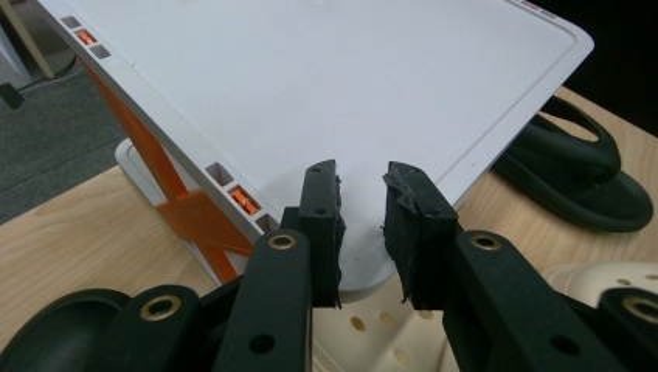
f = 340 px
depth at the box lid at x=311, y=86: 15 centimetres.
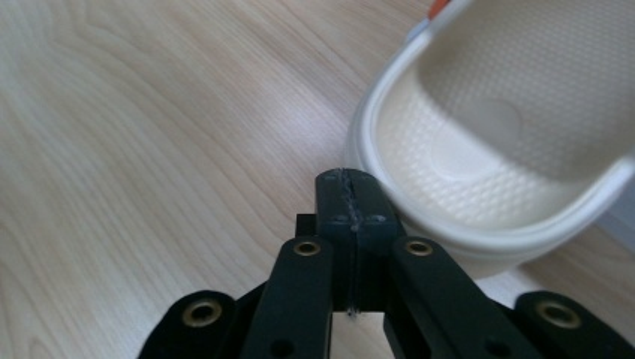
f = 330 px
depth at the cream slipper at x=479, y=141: 11 centimetres.
